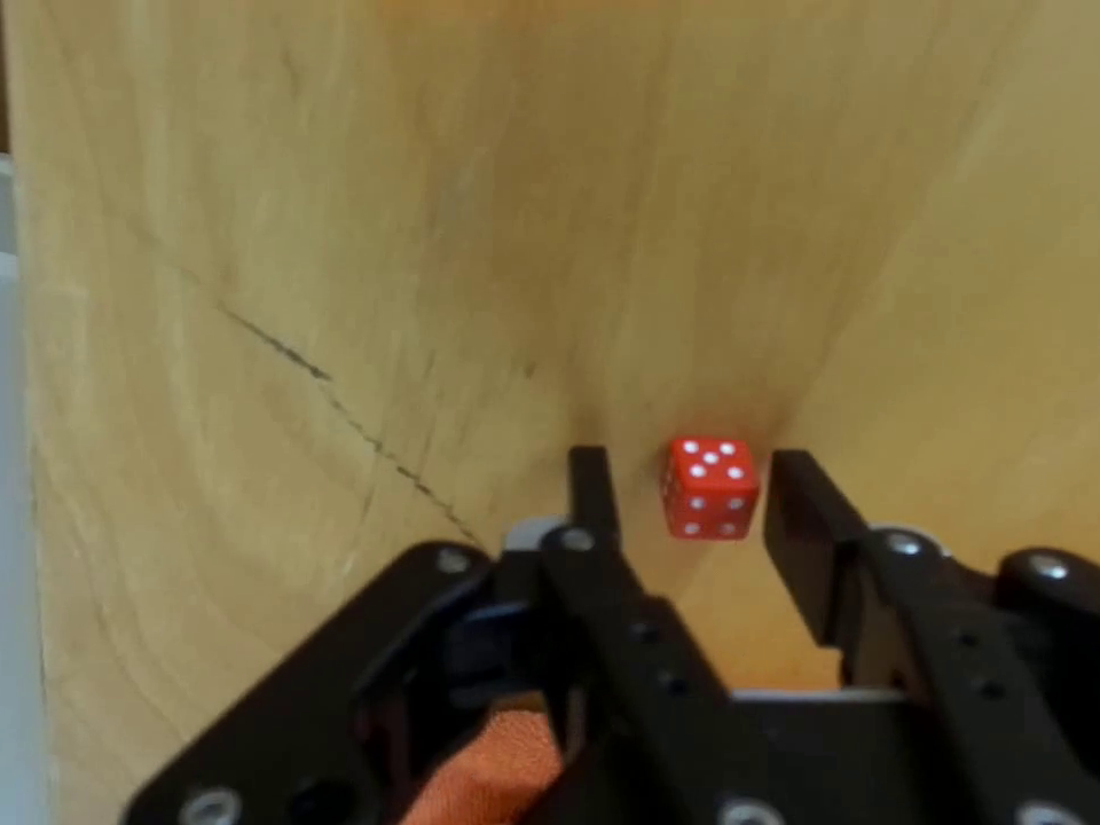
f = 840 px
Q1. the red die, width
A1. Close to 0.8 in.

